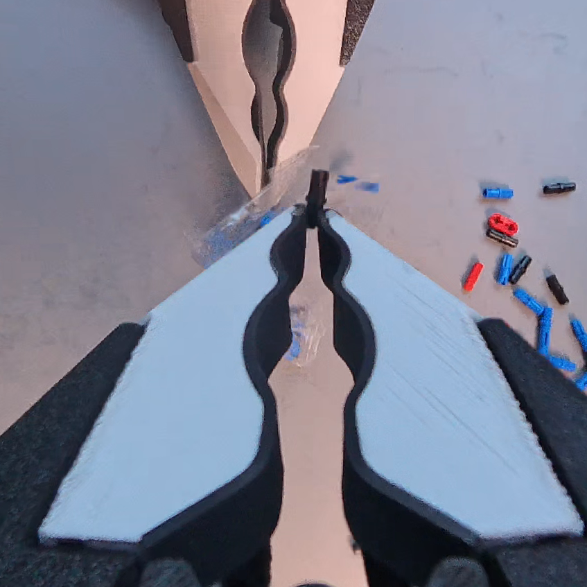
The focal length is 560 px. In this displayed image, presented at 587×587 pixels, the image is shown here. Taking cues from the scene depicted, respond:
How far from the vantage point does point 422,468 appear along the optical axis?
72mm

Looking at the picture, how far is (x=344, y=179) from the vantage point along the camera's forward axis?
0.28 metres

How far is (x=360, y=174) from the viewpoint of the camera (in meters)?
0.28

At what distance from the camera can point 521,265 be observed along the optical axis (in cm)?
27.8

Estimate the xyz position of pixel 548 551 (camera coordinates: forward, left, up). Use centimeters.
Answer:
(6.3, -2.9, -2.9)

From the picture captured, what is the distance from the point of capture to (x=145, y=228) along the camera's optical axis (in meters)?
0.28

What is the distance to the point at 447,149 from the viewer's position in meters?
0.29

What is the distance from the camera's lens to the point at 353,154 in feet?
0.94

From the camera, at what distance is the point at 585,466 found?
0.232 ft

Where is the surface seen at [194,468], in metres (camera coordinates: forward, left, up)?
(0.073, 0.012, -0.022)

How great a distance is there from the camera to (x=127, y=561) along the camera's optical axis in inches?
2.49
